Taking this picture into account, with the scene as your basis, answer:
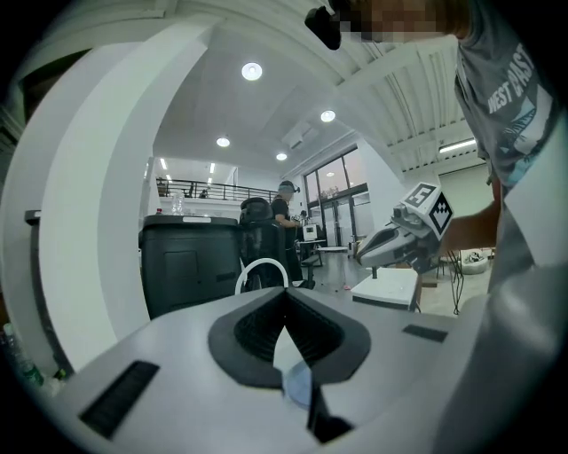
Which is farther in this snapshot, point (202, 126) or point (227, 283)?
point (202, 126)

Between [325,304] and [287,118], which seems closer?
[325,304]

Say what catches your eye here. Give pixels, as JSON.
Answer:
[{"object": "plate", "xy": [296, 387]}]

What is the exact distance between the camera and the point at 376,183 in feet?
12.980

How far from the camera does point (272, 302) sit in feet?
0.291

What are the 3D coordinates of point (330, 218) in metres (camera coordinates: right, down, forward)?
(2.098, -0.281, 5.848)

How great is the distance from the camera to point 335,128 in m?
4.188

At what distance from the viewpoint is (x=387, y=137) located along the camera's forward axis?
193.8 centimetres

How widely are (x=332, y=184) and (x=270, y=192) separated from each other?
10.107 feet

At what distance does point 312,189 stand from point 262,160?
9.494 feet

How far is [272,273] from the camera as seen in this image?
2.958ft

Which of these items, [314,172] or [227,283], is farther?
[314,172]

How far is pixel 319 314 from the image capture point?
70 mm

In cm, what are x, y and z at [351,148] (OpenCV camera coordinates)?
(269.9, -309.0, 464.5)

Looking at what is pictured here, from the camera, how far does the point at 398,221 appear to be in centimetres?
22.3

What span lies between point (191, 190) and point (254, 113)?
3.914 metres

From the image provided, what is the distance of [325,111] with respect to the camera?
3430mm

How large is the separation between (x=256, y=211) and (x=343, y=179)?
5.515 m
